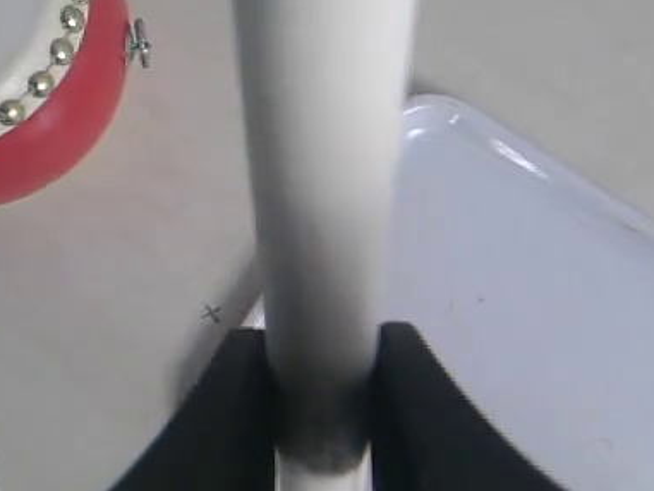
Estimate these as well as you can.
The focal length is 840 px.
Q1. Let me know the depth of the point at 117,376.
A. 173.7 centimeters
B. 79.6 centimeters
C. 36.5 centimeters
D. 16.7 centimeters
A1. C. 36.5 centimeters

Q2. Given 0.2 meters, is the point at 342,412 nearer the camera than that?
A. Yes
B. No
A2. A. Yes

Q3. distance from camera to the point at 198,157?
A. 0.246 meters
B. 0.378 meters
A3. B. 0.378 meters

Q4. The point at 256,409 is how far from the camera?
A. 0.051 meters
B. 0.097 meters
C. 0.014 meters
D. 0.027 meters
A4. B. 0.097 meters

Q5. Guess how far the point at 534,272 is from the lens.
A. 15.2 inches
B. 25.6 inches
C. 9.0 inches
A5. A. 15.2 inches

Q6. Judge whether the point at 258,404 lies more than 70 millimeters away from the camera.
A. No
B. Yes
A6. B. Yes

